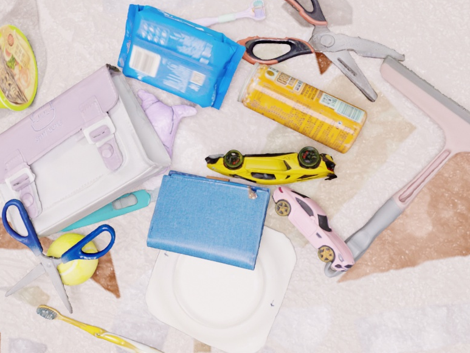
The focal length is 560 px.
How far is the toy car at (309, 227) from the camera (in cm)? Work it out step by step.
Edges: (277, 187), (351, 267)
True span ≈ 12.7 cm
Span in the image = √((351 − 277)² + (267 − 187)²) = 109 px
Distance from the camera = focal length × true span / span in the image = 560 × 12.7 / 109 = 65.2 cm
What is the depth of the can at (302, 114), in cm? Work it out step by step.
Edges: (246, 79), (359, 133)
True span ≈ 15.1 cm
Span in the image = √((359 − 246)² + (133 − 79)²) = 125 px
Distance from the camera = focal length × true span / span in the image = 560 × 15.1 / 125 = 67.6 cm
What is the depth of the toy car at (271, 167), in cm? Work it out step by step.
Edges: (209, 168), (334, 162)
True span ≈ 15.2 cm
Span in the image = √((334 − 209)² + (168 − 162)²) = 125 px
Distance from the camera = focal length × true span / span in the image = 560 × 15.2 / 125 = 68.1 cm
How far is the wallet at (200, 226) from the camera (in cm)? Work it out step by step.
Edges: (155, 204), (263, 229)
True span ≈ 13.4 cm
Span in the image = √((263 − 155)² + (229 − 204)²) = 111 px
Distance from the camera = focal length × true span / span in the image = 560 × 13.4 / 111 = 67.6 cm
